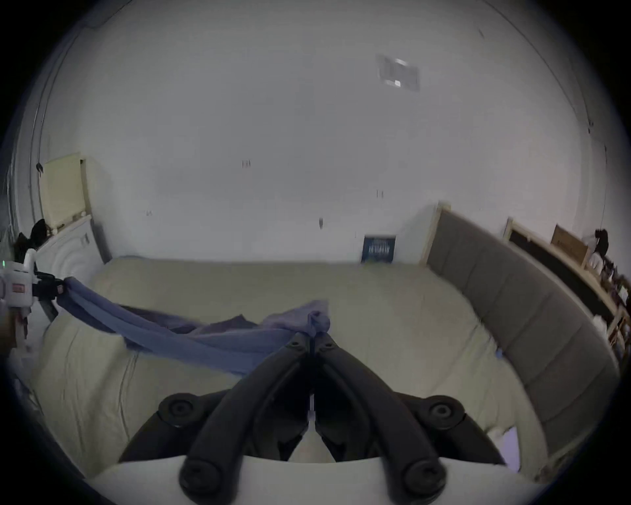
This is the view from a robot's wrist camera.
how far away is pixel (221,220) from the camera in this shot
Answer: approx. 826 millimetres
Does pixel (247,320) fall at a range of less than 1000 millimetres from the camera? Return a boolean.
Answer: true
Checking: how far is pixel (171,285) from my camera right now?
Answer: approx. 586 millimetres
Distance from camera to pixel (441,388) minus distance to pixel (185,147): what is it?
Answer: approx. -325 millimetres
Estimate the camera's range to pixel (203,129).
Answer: approx. 608 millimetres
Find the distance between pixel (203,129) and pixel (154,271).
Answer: approx. 674 millimetres
